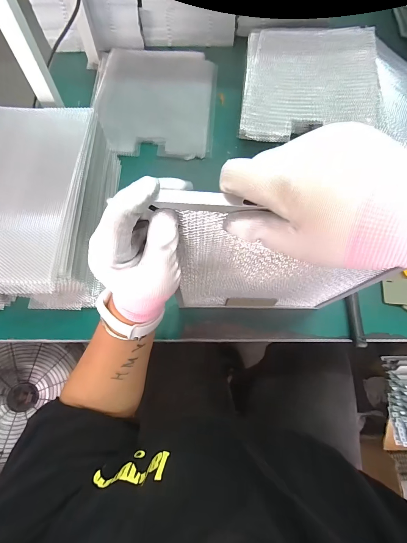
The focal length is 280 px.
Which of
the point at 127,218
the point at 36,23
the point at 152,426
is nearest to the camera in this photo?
the point at 127,218

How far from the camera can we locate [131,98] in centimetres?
68.4

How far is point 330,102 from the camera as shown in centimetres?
56.2

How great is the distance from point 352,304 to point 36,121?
63.4 cm

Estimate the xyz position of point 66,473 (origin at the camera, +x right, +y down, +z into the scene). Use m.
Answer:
(-0.122, 0.179, 0.252)

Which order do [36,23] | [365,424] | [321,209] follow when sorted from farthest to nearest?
[365,424]
[36,23]
[321,209]

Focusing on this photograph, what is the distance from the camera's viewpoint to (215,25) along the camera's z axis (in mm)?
760

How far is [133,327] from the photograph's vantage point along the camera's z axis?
28.0 cm

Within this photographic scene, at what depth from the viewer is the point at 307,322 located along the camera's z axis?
533mm

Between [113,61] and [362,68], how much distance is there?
603 mm

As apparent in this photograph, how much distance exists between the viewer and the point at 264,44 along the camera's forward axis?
64.1 cm

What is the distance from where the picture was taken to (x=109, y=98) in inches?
26.59

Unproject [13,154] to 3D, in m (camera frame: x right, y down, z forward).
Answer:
(-0.312, -0.191, 0.465)

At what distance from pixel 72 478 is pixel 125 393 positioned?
0.305 ft

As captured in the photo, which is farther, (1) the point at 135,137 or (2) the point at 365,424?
(2) the point at 365,424

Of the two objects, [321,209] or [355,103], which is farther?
[355,103]

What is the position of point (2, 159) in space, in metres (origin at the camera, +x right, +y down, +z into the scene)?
(-0.328, -0.183, 0.463)

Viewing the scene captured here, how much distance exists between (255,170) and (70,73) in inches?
37.81

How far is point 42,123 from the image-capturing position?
477mm

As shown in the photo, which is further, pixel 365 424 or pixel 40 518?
pixel 365 424

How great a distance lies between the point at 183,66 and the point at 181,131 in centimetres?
22.7

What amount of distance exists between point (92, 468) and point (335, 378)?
1.786ft

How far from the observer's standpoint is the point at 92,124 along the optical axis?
0.501 m
